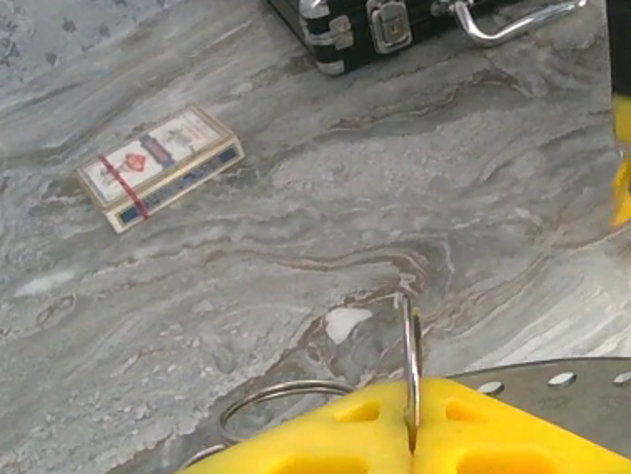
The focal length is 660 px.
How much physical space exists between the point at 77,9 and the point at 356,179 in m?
0.371

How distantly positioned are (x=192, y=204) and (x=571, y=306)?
0.225m

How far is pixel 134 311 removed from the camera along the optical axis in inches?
13.84

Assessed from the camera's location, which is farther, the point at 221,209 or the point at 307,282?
the point at 221,209

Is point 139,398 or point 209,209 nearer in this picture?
point 139,398

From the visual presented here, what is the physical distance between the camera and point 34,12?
1.911ft

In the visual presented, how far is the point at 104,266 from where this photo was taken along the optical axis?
0.382m

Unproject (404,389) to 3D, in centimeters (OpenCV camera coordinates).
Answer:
(1.2, 2.0, 8.7)

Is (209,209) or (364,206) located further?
(209,209)

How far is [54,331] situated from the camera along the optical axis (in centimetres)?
35.7

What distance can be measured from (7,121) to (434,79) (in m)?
0.336

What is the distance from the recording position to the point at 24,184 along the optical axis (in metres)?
0.464

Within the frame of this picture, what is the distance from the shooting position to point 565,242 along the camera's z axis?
0.302 m

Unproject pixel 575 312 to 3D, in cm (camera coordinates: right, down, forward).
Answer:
(11.2, 3.3, 27.6)

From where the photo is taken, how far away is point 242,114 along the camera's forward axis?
453 millimetres

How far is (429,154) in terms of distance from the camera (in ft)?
1.223

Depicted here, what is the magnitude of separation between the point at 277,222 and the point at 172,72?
0.713 ft

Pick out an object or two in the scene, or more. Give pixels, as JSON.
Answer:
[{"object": "keyring", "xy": [411, 342]}]
